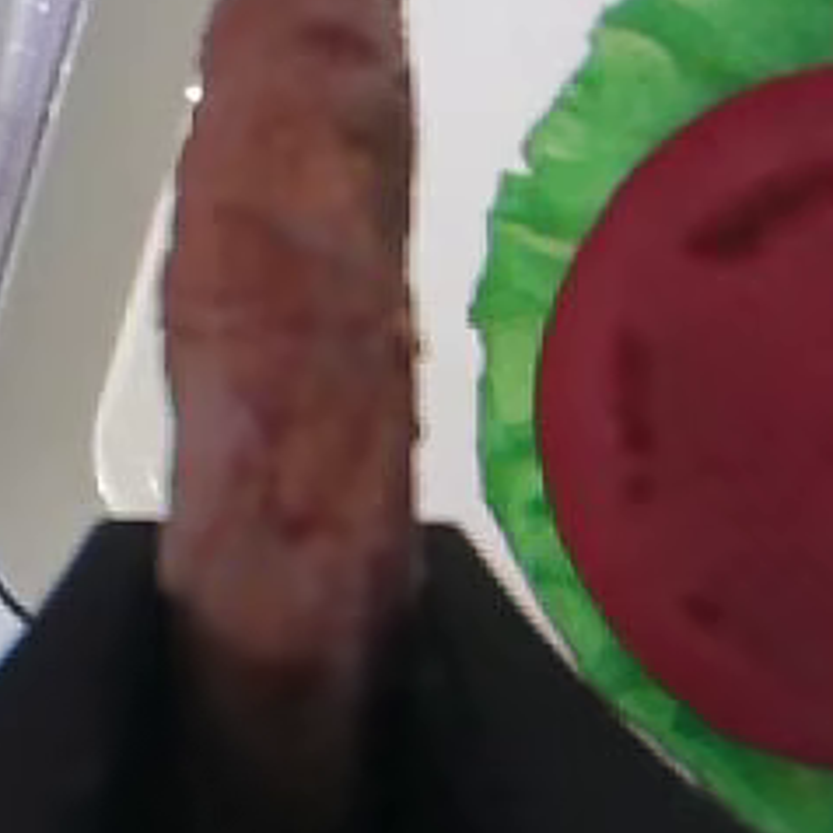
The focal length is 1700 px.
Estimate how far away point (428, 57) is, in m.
0.265
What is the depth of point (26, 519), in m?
0.290
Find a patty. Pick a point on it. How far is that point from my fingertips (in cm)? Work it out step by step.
Where the fingertips would meet: at (273, 632), depth ≈ 12.2 cm
Patty: at (288, 246), depth ≈ 10.4 cm
Forward = object depth − fingertip depth = 10.4 − 12.2 = -1.8 cm
Right of the fingertips ≈ 0.1 cm
Down from the fingertips ≈ -2.7 cm
Distance = √(forward² + right² + down²) = √((-1.8)² + 0.1² + (-2.7)²) = 3.2 cm
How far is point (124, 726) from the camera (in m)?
0.089
